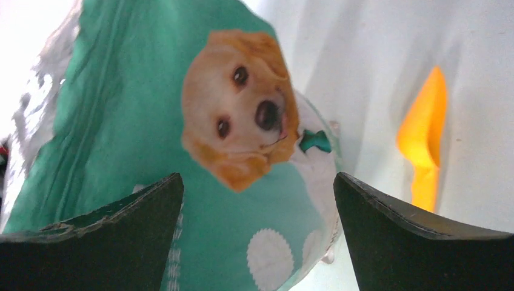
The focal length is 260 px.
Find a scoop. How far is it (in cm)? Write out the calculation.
Pixel: (420, 133)
Edges: (397, 135), (440, 139)
Span in pixels = sqrt((440 - 397)**2 + (139 - 135)**2) = 43 px
Actual span ~ 5.1 cm
Depth = focal length * actual span / span in pixels = 260 * 5.1 / 43 = 30.8 cm
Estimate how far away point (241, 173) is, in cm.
16.2
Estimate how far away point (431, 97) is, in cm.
28.9
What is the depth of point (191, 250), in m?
0.138
